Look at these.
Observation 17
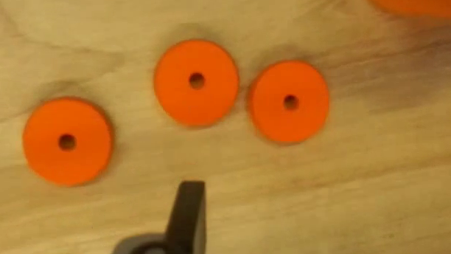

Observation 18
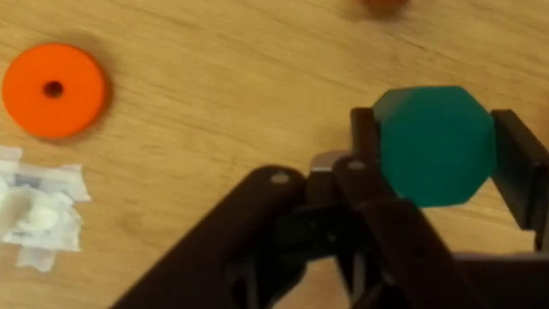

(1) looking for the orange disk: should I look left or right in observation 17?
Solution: left
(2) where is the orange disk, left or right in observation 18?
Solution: left
